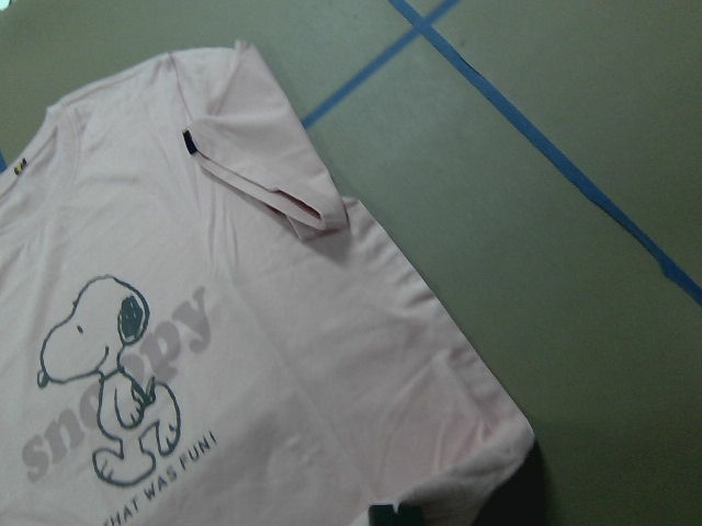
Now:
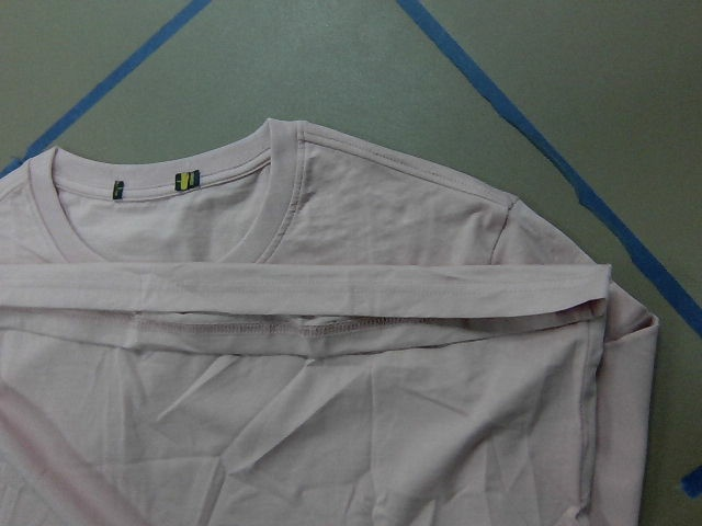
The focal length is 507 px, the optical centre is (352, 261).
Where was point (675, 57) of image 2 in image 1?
out of view
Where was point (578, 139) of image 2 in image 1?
[658, 218]
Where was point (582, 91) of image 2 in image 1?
[660, 177]
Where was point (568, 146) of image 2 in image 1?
[649, 223]
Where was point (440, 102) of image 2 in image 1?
[532, 185]
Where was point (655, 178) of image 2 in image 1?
out of view
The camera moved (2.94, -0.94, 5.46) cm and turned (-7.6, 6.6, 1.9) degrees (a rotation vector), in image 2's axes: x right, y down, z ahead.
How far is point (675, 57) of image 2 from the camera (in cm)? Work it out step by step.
Same point in image 1: out of view, so can't triangulate
Depth ≈ 27.4 cm
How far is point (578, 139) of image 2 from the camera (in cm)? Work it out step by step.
Same point in image 1: (658, 218)
Lens distortion: small
Corrected for the turn = (658, 218) rotated by (7.6, -6.6, -1.9) degrees = (586, 145)
Shift in x = 586 - 578 = 8 px, too small to triangulate
Depth ≈ 28.0 cm
